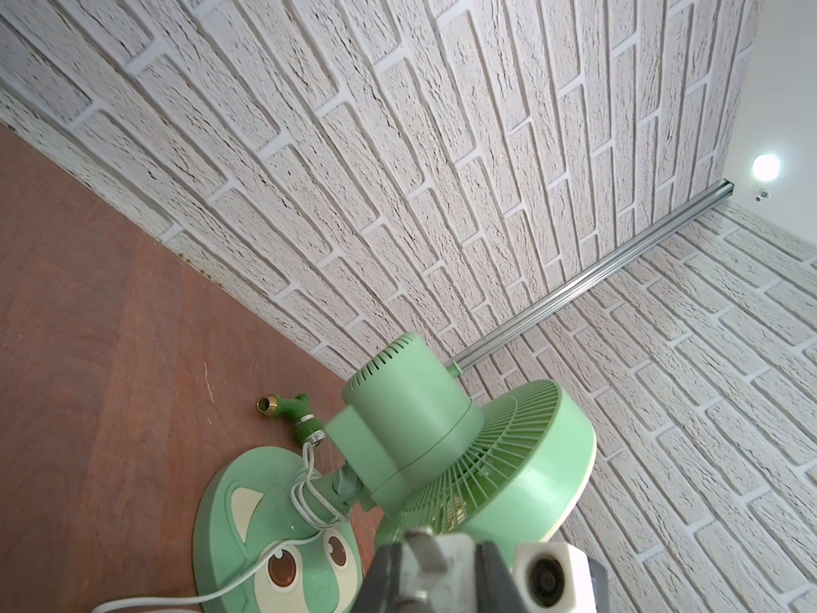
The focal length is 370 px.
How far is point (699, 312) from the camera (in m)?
0.76
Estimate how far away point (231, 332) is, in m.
0.50
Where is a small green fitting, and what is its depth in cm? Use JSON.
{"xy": [275, 405], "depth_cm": 45.7}
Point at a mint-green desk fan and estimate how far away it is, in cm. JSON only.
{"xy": [485, 472], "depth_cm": 27.6}
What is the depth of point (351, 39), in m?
0.42
